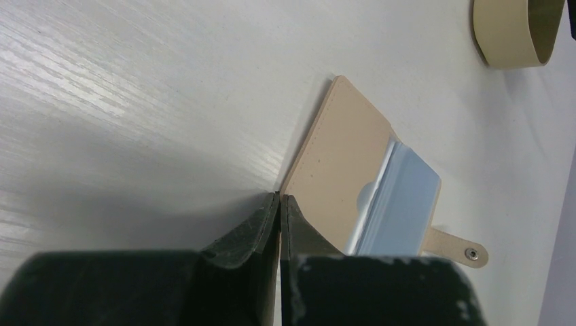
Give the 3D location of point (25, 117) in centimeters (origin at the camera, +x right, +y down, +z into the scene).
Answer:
(-8.3, -1.5, 9.1)

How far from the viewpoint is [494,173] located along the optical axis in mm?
349

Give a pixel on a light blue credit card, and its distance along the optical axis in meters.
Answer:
[401,204], 0.219 meters

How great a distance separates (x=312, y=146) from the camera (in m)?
0.163

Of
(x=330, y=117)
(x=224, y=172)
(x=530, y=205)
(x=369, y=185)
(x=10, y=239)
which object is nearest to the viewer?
(x=10, y=239)

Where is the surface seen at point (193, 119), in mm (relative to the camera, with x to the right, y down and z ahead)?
(-41, -20, 123)

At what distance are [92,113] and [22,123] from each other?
1.9 cm

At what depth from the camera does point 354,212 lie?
7.49 inches

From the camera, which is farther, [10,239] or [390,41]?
[390,41]

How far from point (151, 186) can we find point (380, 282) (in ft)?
0.349

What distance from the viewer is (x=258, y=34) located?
0.452ft

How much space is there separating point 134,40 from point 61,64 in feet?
0.082

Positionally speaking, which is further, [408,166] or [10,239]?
[408,166]

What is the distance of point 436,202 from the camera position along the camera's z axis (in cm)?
25.2

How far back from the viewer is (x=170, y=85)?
117 millimetres

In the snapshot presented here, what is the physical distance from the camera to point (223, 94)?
0.131m

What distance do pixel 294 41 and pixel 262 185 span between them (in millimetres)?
75

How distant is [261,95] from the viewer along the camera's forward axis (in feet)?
0.466
